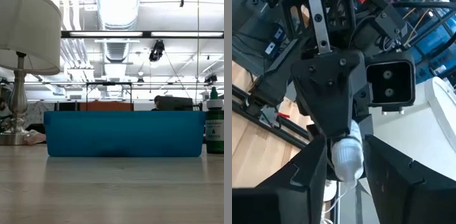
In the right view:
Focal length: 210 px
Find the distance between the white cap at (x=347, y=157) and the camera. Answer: 4.3in
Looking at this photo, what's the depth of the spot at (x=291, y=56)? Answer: 19.9in
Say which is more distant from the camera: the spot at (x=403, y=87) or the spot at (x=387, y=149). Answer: The spot at (x=403, y=87)
